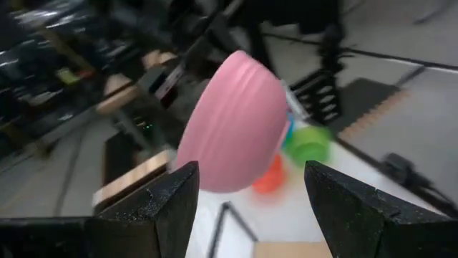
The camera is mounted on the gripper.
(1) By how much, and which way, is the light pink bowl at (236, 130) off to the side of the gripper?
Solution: 0.006 m left
